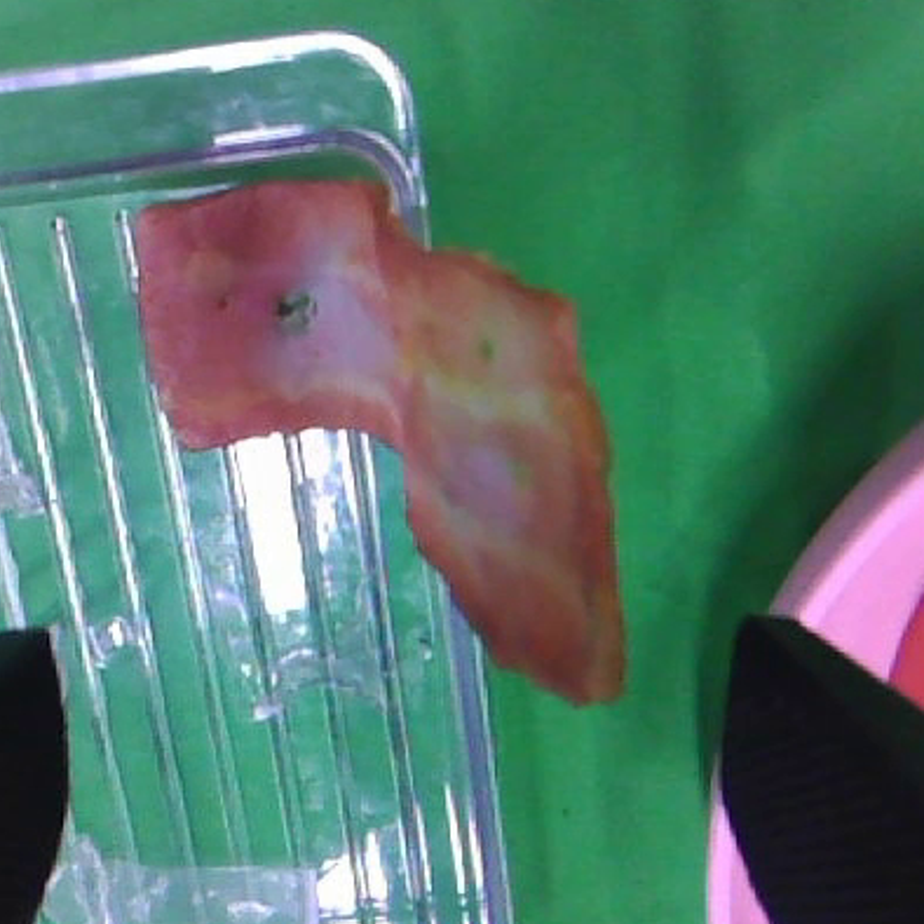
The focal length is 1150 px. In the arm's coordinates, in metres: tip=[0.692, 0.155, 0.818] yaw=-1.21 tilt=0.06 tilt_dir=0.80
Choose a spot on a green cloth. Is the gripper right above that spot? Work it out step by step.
Green cloth: pixel (807, 134)
Spot straight below the gripper: (394, 440)
Error right in the image ≈ 0.065 m
Error up in the image ≈ 0.053 m
Image right, in the arm's axes = (cos(yaw), sin(yaw)) = (cos(-1.21), sin(-1.21)) = (0.353, -0.936)
Image up, in the arm's axes = (-sin(yaw), cos(yaw)) = (0.936, 0.353)
Move = error right · image right + error up · image up = 0.065 · (0.353, -0.936) + 0.053 · (0.936, 0.353) = (0.073, -0.042) m
New position = tip + move = (0.692, 0.155) + (0.073, -0.042) = (0.765, 0.113) m
Length of the move = √(0.073² + (-0.042)²) = 0.084 m
Lined up (within 0.02 m)? 0.084 ≥ 0.02, so no
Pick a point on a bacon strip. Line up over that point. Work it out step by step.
Bacon strip: pixel (296, 313)
Spot straight below the gripper: (394, 440)
Error right in the image ≈ -0.018 m
Error up in the image ≈ 0.022 m
Image right, in the arm's axes = (cos(yaw), sin(yaw)) = (cos(-1.21), sin(-1.21)) = (0.353, -0.936)
Image up, in the arm's axes = (-sin(yaw), cos(yaw)) = (0.936, 0.353)
Move = error right · image right + error up · image up = -0.018 · (0.353, -0.936) + 0.022 · (0.936, 0.353) = (0.014, 0.025) m
New position = tip + move = (0.692, 0.155) + (0.014, 0.025) = (0.706, 0.180) m
Length of the move = √(0.014² + 0.025²) = 0.029 m
Lined up before moving (within 0.02 m)? 0.029 ≥ 0.02, so no
